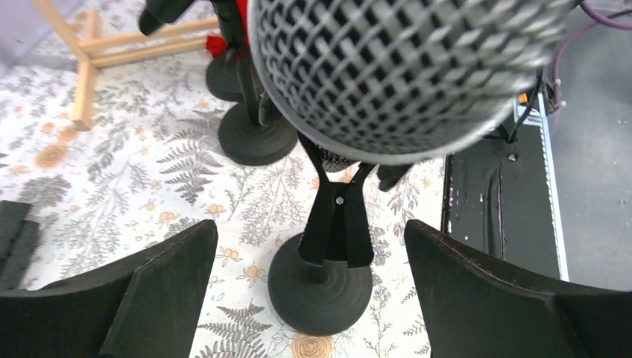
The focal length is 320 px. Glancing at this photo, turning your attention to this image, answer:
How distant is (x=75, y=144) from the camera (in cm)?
44.5

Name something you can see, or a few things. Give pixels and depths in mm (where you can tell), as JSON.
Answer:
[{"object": "clip stand", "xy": [321, 287], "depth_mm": 326}, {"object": "spring clip", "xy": [337, 223]}]

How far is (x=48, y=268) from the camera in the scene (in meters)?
0.356

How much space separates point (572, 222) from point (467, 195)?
0.395ft

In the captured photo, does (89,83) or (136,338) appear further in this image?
(89,83)

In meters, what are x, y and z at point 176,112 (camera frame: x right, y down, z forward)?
(-0.209, -0.103, 0.471)

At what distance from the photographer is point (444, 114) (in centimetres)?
8.6

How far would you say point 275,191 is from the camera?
1.322 ft

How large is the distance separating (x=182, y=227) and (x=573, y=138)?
52.7 centimetres

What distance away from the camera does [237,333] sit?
32.1cm

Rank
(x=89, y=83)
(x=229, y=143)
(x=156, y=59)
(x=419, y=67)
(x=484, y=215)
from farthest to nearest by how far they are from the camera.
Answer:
(x=156, y=59), (x=89, y=83), (x=229, y=143), (x=484, y=215), (x=419, y=67)

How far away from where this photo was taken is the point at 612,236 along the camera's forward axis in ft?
1.195

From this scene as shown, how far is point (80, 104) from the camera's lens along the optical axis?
45.4 centimetres

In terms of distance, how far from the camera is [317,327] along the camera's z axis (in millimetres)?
313

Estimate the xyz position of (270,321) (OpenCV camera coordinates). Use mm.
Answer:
(-48, 141, 326)

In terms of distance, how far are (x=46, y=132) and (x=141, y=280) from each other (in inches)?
20.41

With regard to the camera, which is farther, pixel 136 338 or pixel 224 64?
pixel 224 64

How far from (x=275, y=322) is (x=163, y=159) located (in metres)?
0.260
